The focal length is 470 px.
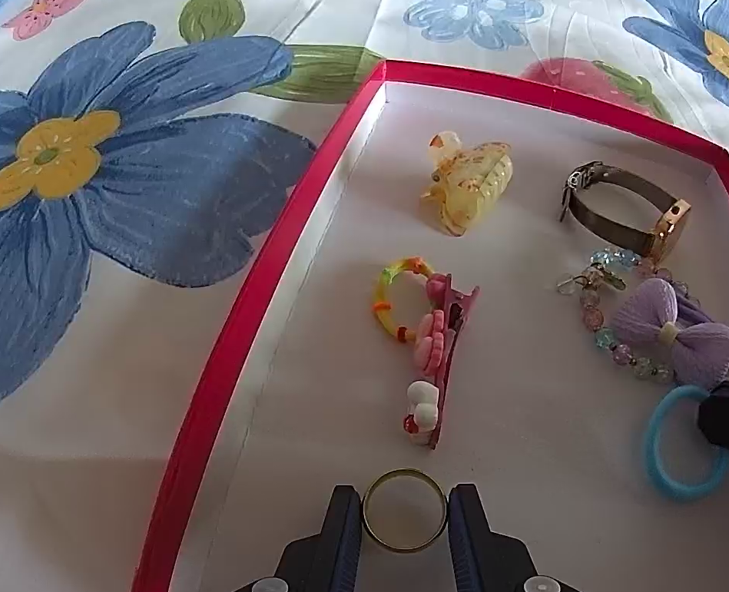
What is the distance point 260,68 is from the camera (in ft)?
0.916

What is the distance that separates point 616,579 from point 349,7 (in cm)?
40.1

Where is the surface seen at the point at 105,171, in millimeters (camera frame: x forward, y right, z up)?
(219, -134, 69)

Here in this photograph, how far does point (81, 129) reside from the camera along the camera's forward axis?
24.1 centimetres

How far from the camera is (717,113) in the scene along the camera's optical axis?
0.317 m

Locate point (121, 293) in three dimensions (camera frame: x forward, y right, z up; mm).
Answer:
(176, -97, 4)

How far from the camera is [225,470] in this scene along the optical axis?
13.8 centimetres

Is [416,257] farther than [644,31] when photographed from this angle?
No

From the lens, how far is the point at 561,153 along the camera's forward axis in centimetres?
25.4

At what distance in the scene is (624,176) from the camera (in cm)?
23.9

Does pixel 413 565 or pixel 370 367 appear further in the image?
pixel 370 367

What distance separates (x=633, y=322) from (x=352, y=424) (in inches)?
4.59

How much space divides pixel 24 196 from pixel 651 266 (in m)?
0.322

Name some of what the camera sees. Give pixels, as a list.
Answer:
- gold ring [405, 509]

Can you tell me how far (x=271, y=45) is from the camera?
0.980ft

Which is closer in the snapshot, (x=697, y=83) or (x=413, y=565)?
(x=413, y=565)

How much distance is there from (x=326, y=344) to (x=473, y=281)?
0.216 feet

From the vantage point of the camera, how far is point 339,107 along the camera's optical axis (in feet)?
0.870
